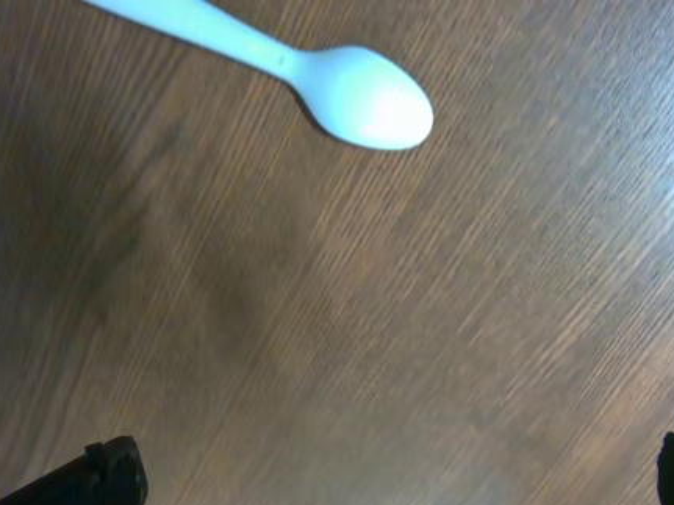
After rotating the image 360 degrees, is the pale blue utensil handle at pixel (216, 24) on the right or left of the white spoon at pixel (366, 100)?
left

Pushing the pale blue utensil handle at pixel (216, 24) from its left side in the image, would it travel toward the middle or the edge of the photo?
the middle

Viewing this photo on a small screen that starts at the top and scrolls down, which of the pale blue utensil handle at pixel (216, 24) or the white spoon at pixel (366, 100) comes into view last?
the white spoon

